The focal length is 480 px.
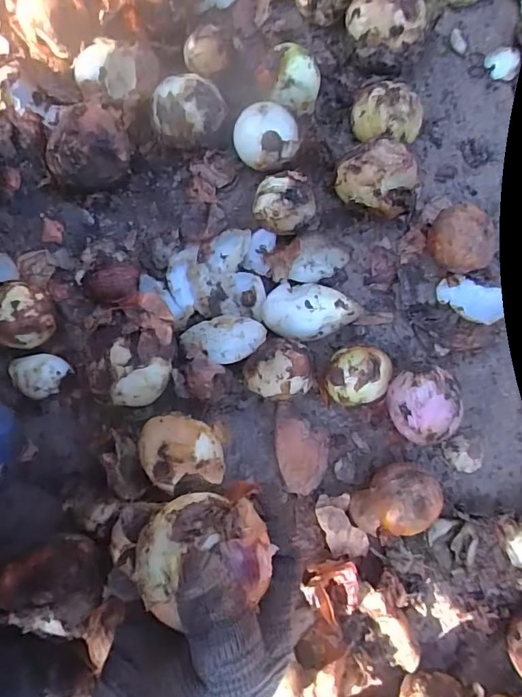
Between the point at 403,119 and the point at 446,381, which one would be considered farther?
the point at 403,119

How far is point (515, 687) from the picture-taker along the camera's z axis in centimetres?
38.4

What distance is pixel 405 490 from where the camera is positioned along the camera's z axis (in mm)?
366

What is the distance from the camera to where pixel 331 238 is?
456mm

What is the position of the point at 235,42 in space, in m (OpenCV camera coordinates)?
(-0.026, -0.312, 0.491)

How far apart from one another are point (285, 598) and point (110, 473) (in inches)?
6.86

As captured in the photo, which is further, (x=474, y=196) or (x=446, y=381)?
(x=474, y=196)

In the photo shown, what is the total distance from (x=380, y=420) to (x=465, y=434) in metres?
0.074

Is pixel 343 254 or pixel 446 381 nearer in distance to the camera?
pixel 446 381

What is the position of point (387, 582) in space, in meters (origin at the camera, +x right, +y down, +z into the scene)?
(0.094, 0.174, 0.358)

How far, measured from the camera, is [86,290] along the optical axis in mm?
441

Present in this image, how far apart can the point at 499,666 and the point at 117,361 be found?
1.293ft

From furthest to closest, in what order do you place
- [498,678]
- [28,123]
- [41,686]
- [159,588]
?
[28,123], [498,678], [41,686], [159,588]

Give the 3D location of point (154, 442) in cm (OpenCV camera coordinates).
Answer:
(-8.3, 7.3, 37.3)

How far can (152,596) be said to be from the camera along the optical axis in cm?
22.8

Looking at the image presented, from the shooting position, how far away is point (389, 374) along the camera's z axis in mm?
398

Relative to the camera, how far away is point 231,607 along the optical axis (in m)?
0.210

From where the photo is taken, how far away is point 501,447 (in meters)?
0.422

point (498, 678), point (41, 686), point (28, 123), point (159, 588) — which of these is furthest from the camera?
point (28, 123)

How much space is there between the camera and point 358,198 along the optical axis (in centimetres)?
42.4

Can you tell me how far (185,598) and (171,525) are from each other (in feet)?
0.122

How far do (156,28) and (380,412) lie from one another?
423mm

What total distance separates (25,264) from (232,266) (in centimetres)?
19.2
